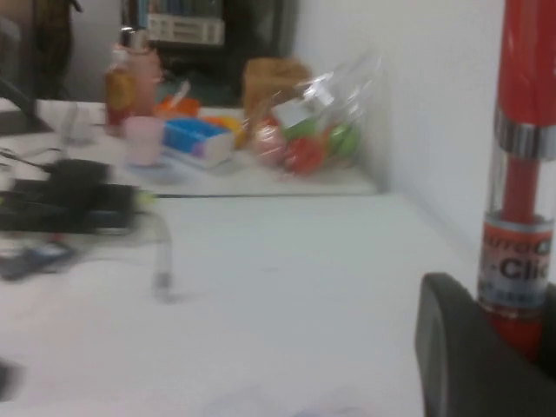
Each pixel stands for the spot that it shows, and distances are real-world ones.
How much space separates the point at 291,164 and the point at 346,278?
36.2 cm

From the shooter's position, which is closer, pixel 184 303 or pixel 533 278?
pixel 533 278

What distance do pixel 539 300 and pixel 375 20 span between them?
3.304 feet

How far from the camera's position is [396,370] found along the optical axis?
0.557 meters

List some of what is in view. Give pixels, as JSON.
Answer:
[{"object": "red pen", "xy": [524, 131]}]

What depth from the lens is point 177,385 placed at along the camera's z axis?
1.655ft

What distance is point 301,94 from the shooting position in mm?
1114

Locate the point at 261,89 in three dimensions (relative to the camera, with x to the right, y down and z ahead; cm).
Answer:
(-2.2, -27.5, 114.8)

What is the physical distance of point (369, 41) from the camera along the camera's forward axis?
3.406ft

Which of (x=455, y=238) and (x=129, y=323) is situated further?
(x=455, y=238)

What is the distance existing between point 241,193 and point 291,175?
13.9 cm

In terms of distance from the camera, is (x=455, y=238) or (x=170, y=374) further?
(x=455, y=238)

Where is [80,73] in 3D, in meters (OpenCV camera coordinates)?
(-0.717, -0.533, 1.992)

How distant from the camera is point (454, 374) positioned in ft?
0.244

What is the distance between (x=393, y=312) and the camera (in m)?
0.652

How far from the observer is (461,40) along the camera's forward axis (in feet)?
2.577

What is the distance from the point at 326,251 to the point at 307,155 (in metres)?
0.297

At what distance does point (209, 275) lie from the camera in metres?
0.675
